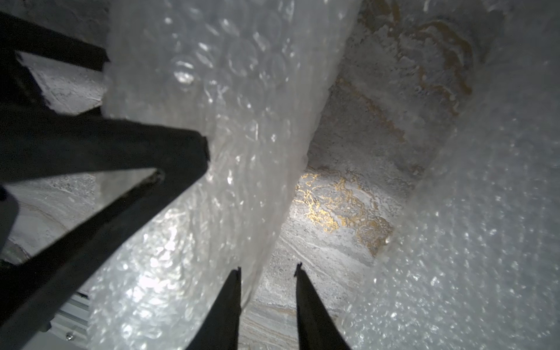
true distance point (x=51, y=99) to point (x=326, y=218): 0.25 metres
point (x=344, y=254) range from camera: 0.16 metres
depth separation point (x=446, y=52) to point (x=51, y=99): 0.05 metres
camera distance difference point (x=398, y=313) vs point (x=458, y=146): 0.04 metres
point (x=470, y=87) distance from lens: 0.11 metres
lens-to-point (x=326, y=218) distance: 0.15 metres
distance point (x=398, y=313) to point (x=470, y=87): 0.16 metres
